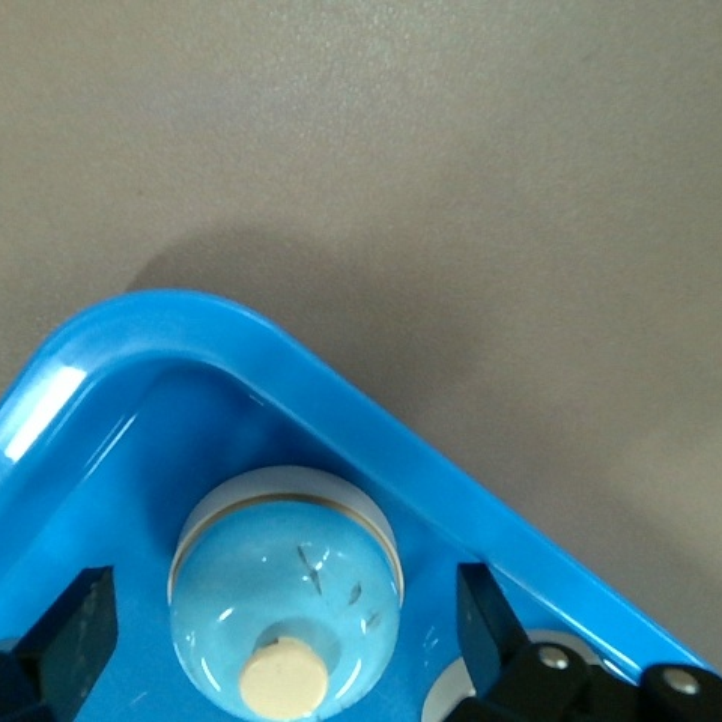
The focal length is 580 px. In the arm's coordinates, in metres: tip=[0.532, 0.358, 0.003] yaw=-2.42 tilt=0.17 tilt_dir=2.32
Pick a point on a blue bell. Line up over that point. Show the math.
Blue bell: at (285, 605)
Going straight down, the gripper lands at: (287, 575)
Offset right in the picture ≈ 0.002 m
Offset up in the picture ≈ 0.020 m (measured in the arm's xy plane; from this camera angle, the point appears below the landing spot)
Picture right, in the arm's axes = (cos(yaw), sin(yaw)) = (cos(-2.42), sin(-2.42)) = (-0.751, -0.661)
Picture up, in the arm's axes = (-sin(yaw), cos(yaw)) = (0.661, -0.751)
Move = offset right · picture right + offset up · picture up = 0.002 · (-0.751, -0.661) + 0.020 · (0.661, -0.751) = (0.012, -0.016) m
Target = tip + move = (0.532, 0.358) + (0.012, -0.016) = (0.544, 0.342) m
Length of the move = √(0.012² + (-0.016)²) = 0.02000 m
Lined up already (within 0.02 m)? 0.02000 ≥ 0.02, so no
